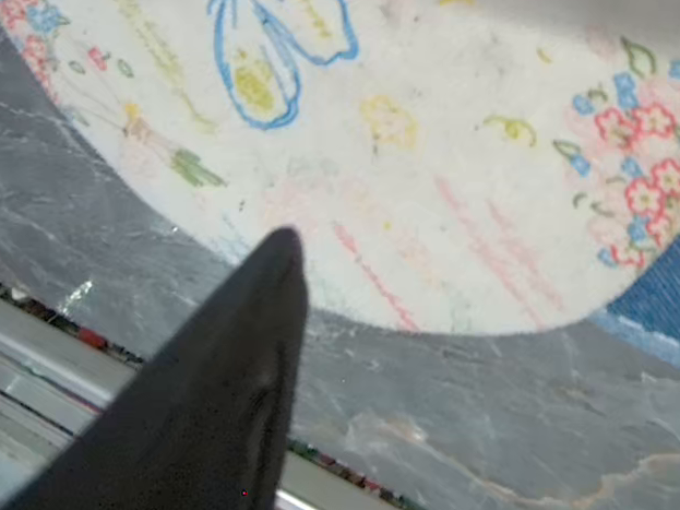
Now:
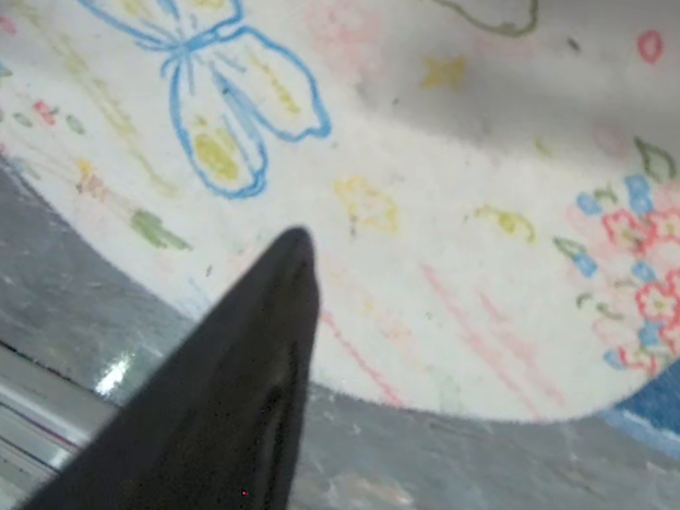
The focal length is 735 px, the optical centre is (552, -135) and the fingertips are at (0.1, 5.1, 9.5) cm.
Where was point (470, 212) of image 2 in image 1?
[479, 121]
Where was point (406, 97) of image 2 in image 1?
[425, 14]
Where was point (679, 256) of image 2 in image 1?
[661, 148]
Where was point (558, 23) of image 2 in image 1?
out of view
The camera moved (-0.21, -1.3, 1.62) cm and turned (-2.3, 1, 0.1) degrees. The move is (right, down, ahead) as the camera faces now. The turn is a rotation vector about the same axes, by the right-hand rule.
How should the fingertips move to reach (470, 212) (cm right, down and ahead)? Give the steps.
In image 1: (479, 121)
Lens distortion: small
Corrected for the turn = (479, 121) rotated by (2.3, -1, -0.1) degrees = (467, 89)
Disparity in y = 89 - 212 = -123 px
Pixels from centre = 89 - (-135) = 224 px
Depth = (focal length · move down - pixels from centre · move ahead) / disparity = (735 · (-1.3) - 224 · 1.62) / (-123) = (-955.5 - 362.88) / (-123) = -1318.38 / (-123) = 10.7 cm
Right of the camera ≈ -1.2 cm
Down from the camera ≈ 4.7 cm
Offset = (right, down, depth) - fingertips = (-1.2, 4.7, 10.7) - (0.1, 5.1, 9.5) = (-1.3, -0.4, 1.2) cm
Would the fingertips close on that exact spot? maybe
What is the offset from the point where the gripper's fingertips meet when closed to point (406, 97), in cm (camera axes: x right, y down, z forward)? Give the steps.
In image 1: (425, 14)
Lens distortion: small
Corrected for the turn = (425, 14) rotated by (2.3, -1, -0.1) degrees = (413, -16)
Disparity in y = -16 - 97 = -113 px
Pixels from centre = -16 - (-135) = 119 px
Depth = (focal length · move down - pixels from centre · move ahead) / disparity = (735 · (-1.3) - 119 · 1.62) / (-113) = (-955.5 - 192.78) / (-113) = -1148.28 / (-113) = 10.2 cm
Right of the camera ≈ -2.0 cm
Down from the camera ≈ 3.0 cm
Offset = (right, down, depth) - fingertips = (-2.0, 3.0, 10.2) - (0.1, 5.1, 9.5) = (-2.1, -2.1, 0.7) cm
Would the fingertips close on that exact spot? no
